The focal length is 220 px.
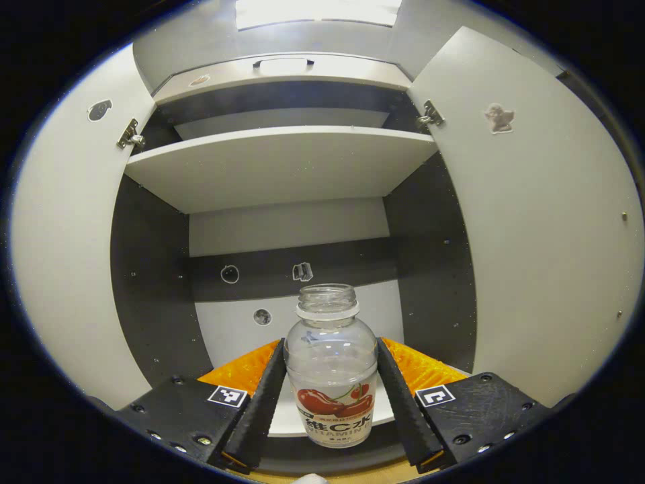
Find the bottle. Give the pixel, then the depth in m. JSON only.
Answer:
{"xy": [332, 376], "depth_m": 0.100}

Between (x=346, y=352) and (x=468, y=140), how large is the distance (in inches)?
11.74

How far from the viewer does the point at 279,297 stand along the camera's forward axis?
43.3cm

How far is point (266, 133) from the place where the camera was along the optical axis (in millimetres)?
226

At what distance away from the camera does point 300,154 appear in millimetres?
284

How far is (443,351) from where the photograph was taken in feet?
0.98

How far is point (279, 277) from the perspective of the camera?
1.449ft

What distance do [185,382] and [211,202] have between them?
0.41 m

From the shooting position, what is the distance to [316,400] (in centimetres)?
9.8

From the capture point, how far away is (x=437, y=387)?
6.5cm

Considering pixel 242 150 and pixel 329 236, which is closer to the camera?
pixel 242 150

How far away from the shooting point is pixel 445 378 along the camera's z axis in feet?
0.24

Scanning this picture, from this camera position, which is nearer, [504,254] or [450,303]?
[504,254]

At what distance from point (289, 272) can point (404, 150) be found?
344mm

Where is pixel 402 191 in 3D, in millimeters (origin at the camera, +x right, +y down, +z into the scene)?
(165, -119, 415)

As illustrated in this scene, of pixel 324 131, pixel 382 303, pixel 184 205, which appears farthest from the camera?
pixel 382 303

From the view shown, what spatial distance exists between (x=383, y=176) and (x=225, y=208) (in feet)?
1.14

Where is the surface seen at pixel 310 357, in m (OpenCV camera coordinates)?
(-0.008, 0.074, 0.106)
